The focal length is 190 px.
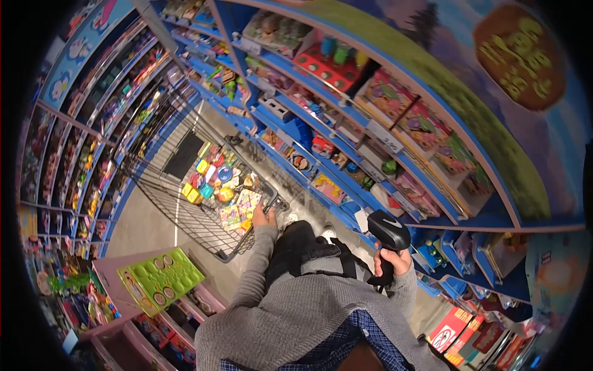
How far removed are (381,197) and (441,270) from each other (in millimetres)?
492

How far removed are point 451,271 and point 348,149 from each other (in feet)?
2.371

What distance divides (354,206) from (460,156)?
0.721 m

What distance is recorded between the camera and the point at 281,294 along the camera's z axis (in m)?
0.248

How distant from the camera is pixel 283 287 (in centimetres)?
26.9

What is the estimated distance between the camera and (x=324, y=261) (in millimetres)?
427

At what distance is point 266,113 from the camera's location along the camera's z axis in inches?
33.74

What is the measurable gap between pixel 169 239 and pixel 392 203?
1.794m

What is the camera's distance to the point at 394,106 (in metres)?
0.362

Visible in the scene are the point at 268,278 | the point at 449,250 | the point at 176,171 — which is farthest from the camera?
the point at 176,171

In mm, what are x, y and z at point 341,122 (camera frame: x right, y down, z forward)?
(115, -220, 616)

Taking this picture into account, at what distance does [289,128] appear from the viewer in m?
0.850

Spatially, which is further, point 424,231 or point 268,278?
point 424,231

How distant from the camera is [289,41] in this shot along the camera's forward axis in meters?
0.421

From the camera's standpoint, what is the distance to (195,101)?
155.3cm

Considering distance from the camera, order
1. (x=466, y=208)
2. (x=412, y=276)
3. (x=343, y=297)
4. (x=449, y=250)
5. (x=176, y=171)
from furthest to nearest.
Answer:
(x=176, y=171), (x=449, y=250), (x=466, y=208), (x=412, y=276), (x=343, y=297)

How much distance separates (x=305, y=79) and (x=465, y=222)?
0.556 m

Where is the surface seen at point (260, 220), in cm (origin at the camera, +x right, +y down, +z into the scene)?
(-14.2, 10.0, 55.8)

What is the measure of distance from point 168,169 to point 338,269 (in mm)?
964

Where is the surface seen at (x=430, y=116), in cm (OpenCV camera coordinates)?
(25.0, -14.3, 30.8)

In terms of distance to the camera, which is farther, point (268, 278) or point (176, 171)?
point (176, 171)

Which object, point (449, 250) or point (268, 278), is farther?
point (449, 250)

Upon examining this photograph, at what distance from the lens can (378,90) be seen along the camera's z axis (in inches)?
14.45
